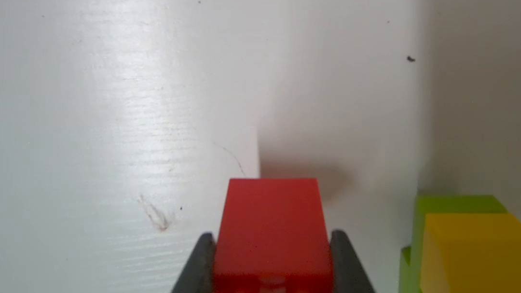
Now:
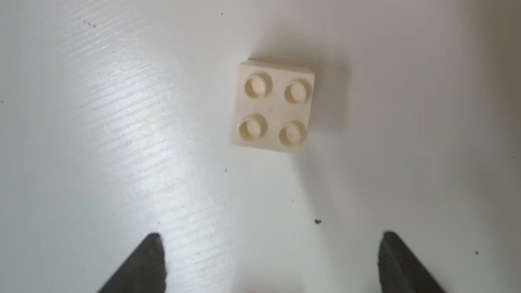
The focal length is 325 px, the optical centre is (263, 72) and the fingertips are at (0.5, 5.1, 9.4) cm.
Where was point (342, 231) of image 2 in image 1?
[441, 82]
